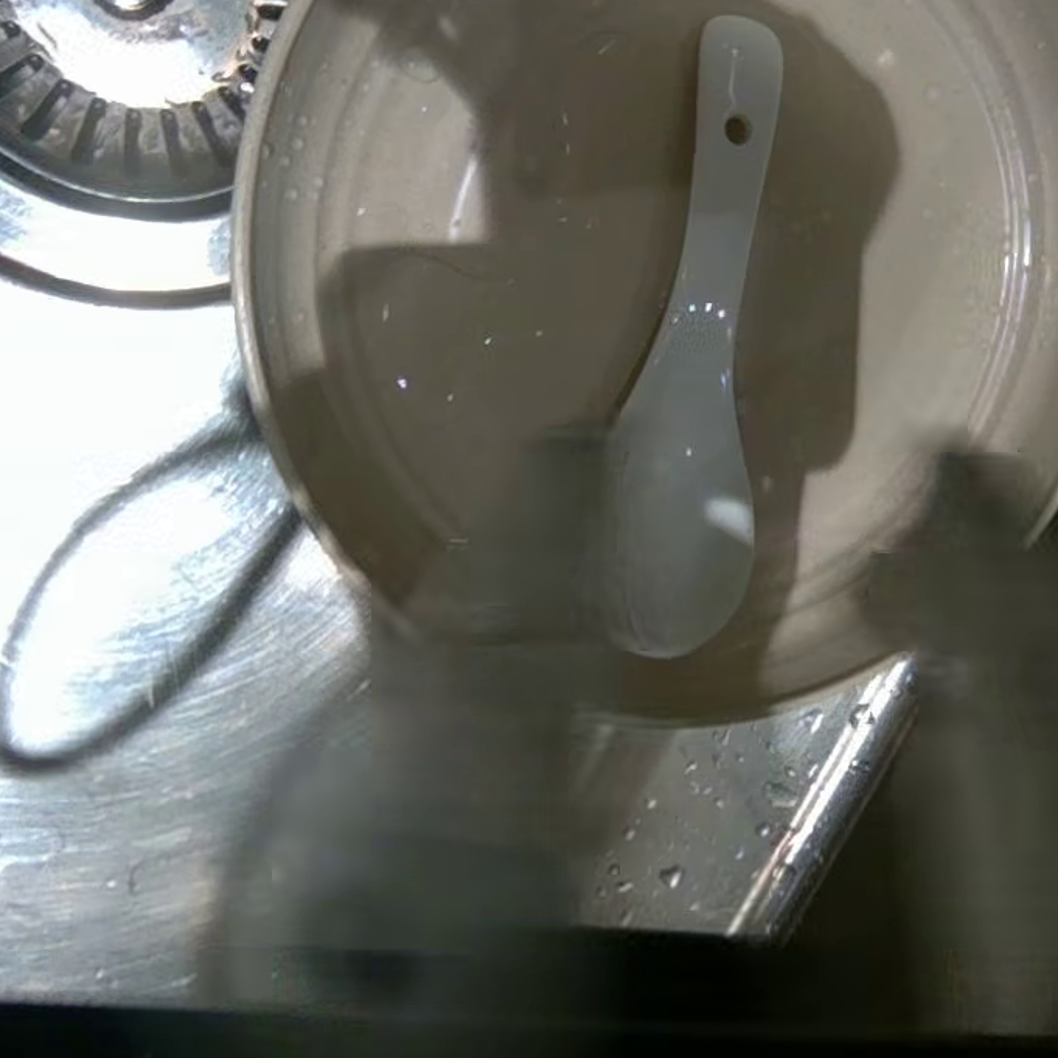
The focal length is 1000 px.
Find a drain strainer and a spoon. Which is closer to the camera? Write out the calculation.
Drain strainer: at (50, 97), depth ~ 19.3 cm
Spoon: at (693, 375), depth ~ 22.7 cm
Depths: 19.3 < 22.7
Answer: drain strainer
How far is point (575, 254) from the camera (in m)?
0.221
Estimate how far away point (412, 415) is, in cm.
21.6
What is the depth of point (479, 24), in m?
0.198
